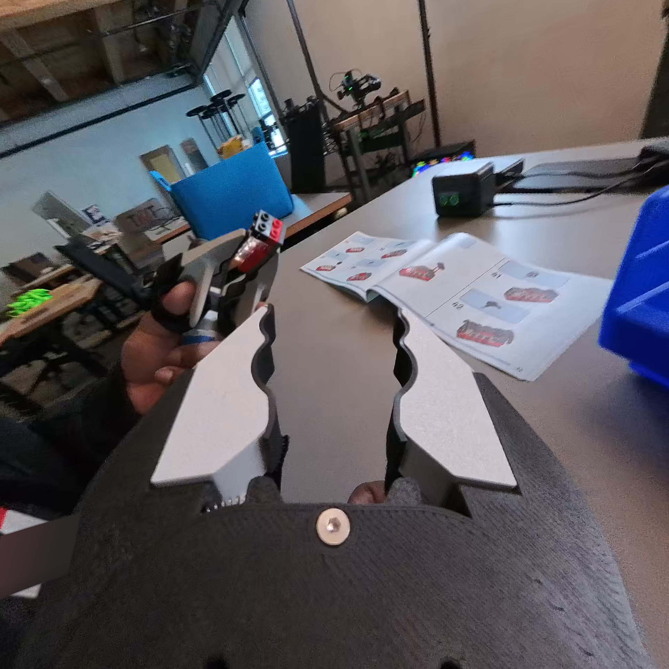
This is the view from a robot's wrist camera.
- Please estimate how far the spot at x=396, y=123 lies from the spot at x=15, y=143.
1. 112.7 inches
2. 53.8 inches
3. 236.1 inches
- 3
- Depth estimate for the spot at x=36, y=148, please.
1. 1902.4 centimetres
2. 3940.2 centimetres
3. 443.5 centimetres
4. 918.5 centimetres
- 3
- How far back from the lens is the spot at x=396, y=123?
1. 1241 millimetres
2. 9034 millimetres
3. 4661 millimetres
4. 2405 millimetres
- 4
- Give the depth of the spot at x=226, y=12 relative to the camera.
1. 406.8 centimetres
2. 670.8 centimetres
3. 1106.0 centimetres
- 1
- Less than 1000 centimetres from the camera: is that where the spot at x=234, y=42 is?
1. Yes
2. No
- 1
